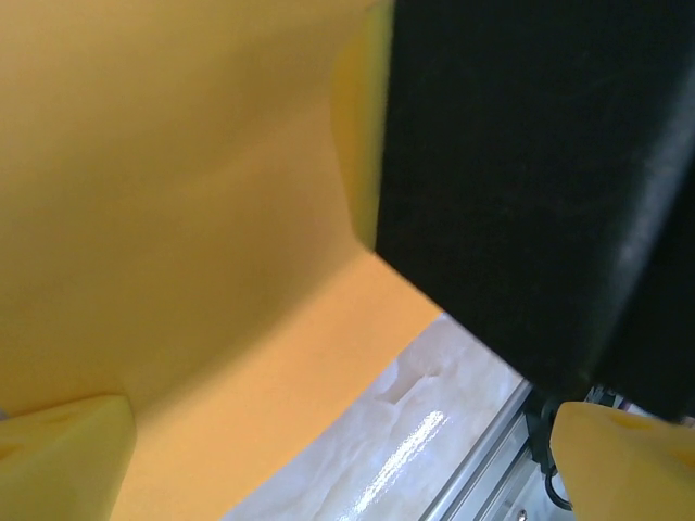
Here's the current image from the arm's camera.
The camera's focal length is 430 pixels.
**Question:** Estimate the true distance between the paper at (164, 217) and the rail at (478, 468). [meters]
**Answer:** Roughly 0.201 metres.

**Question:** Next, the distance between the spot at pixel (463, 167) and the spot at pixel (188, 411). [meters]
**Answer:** Roughly 0.092 metres.

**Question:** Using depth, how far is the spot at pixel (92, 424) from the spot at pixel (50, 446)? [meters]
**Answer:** Roughly 0.011 metres.

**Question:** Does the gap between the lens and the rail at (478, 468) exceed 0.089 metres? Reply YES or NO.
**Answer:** YES.

